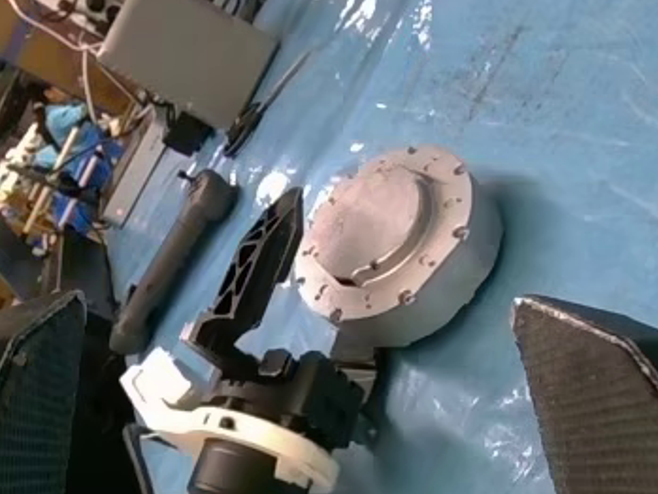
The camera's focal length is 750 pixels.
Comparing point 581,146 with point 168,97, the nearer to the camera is point 581,146.
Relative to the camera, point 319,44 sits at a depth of 71.3 cm.
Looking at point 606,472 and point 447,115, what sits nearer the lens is point 606,472.
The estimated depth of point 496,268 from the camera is 33.1 cm.
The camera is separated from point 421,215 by 32.6 cm.
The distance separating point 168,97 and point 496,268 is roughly 56.1 cm.
